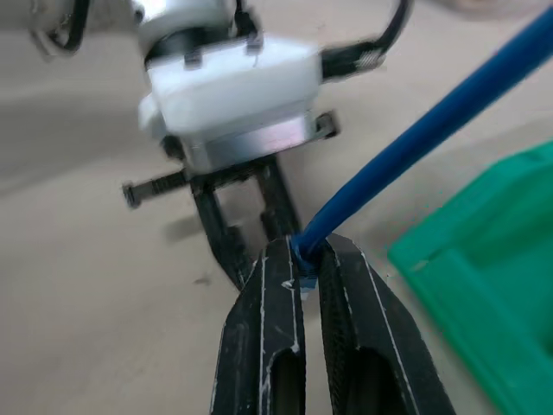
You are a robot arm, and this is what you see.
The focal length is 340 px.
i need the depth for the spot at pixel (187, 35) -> about 15.5 cm
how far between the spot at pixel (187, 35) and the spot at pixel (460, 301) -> about 17.5 cm
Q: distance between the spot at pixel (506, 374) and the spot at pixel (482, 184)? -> about 8.0 cm
